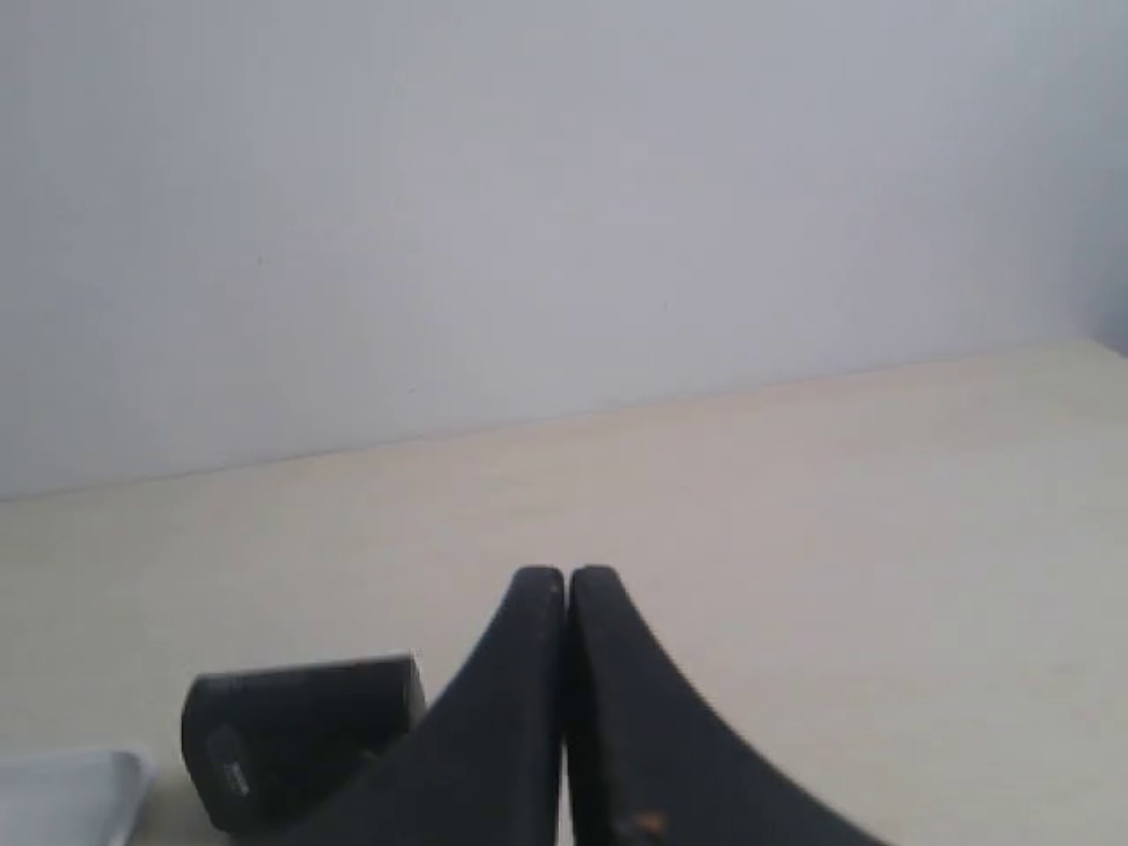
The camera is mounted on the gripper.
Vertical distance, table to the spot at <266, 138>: 0.248 m
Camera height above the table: 0.310 m
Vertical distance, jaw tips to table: 0.230 m
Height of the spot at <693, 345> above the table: 0.048 m
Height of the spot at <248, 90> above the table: 0.280 m
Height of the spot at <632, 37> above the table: 0.279 m
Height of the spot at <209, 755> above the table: 0.051 m
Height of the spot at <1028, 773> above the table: 0.000 m
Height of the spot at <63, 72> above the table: 0.307 m
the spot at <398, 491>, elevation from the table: 0.000 m
